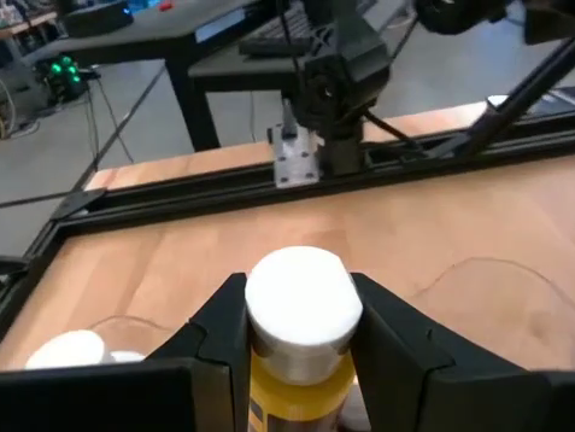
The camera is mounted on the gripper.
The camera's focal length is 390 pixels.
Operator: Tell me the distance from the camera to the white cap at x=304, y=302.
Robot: 86 millimeters
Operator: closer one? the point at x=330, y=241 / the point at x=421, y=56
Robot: the point at x=330, y=241
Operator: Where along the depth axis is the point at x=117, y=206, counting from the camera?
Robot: 511 millimeters
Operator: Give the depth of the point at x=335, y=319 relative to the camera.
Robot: 83 millimeters
